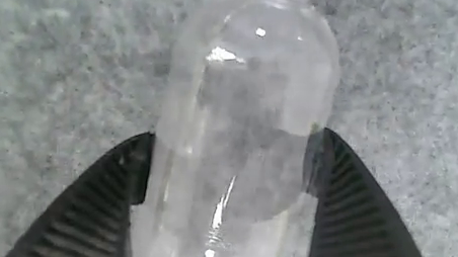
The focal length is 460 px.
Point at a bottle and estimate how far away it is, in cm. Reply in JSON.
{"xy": [255, 74], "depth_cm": 12.8}
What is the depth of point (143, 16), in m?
0.130
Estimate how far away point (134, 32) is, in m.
0.130
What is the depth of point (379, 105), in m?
0.153
